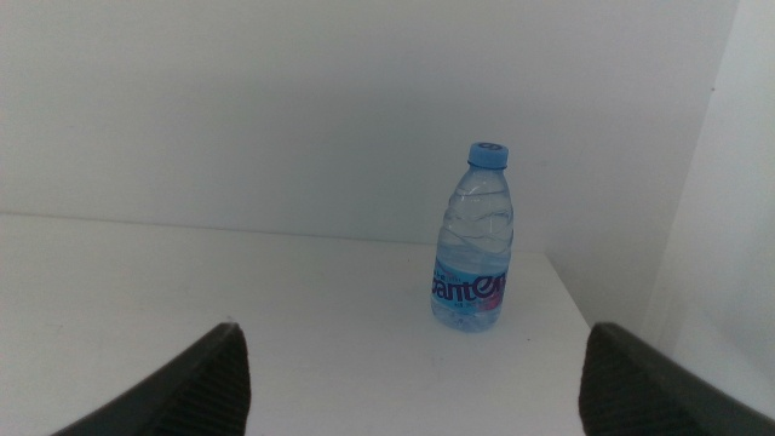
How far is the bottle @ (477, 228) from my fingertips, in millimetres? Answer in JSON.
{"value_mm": 329}
